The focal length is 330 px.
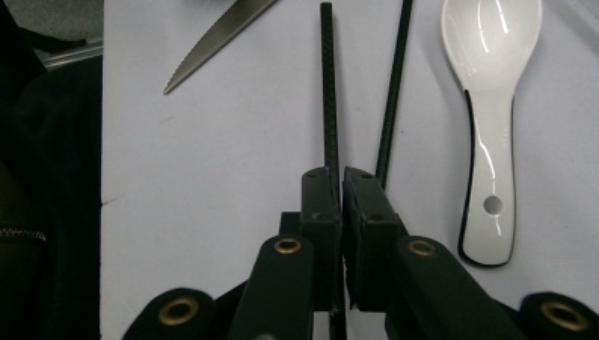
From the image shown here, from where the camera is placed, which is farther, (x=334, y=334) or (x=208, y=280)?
(x=208, y=280)

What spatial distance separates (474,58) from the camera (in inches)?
5.59

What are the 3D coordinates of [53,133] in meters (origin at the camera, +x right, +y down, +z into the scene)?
(-0.171, -0.025, 0.228)

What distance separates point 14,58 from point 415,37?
0.340 m

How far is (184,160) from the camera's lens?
0.143 meters

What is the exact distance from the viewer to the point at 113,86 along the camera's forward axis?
6.58 inches

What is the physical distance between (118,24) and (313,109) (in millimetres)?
129

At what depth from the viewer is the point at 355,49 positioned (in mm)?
165

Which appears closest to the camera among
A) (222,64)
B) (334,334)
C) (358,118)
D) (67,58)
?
(334,334)

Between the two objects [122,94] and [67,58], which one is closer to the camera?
[122,94]

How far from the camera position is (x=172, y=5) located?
19.2cm

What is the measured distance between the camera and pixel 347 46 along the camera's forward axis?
166 mm

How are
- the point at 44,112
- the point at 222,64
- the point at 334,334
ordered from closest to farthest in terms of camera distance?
the point at 334,334, the point at 222,64, the point at 44,112

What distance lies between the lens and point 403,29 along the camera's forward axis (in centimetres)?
16.5

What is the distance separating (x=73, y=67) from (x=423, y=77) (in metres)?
0.275

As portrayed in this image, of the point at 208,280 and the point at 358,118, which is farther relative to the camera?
the point at 358,118

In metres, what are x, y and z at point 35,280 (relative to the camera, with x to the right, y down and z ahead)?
(-0.140, 0.058, 0.174)

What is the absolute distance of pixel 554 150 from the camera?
0.426ft

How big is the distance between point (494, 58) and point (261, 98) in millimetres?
104

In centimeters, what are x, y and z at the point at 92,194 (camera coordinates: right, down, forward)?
(-13.1, 1.5, 20.8)

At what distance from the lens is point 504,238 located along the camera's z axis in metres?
0.111

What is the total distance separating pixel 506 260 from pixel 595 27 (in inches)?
5.21

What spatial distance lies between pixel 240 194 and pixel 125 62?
0.104 metres
